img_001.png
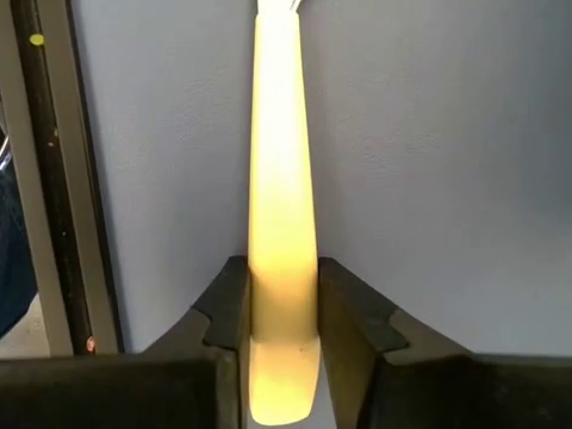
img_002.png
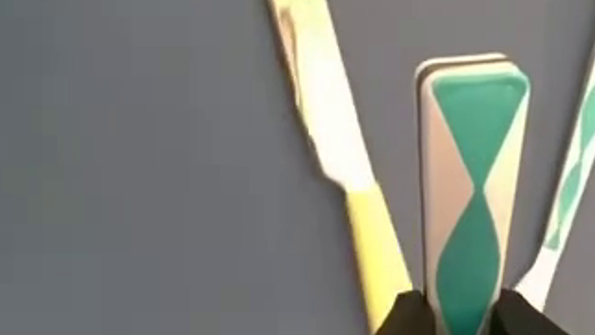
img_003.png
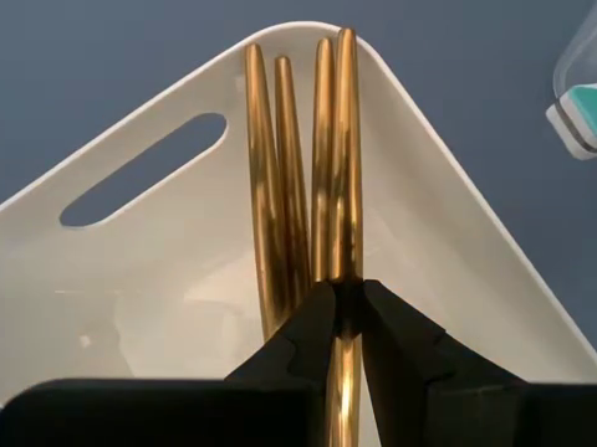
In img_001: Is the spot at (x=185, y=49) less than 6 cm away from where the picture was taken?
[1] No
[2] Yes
1

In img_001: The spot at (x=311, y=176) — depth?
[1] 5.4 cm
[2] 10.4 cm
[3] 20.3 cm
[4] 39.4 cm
2

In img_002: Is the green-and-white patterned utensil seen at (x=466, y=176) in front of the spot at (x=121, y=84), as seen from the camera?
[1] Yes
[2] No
1

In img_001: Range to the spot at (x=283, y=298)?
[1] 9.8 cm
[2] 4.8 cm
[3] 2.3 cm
1

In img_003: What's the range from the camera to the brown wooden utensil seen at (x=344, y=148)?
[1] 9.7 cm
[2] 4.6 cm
1

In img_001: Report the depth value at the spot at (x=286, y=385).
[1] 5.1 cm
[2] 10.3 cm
2

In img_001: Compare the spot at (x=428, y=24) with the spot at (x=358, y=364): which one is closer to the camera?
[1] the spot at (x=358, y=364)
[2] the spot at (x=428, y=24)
1

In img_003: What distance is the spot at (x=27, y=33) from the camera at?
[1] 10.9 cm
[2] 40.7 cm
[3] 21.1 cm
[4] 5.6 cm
3

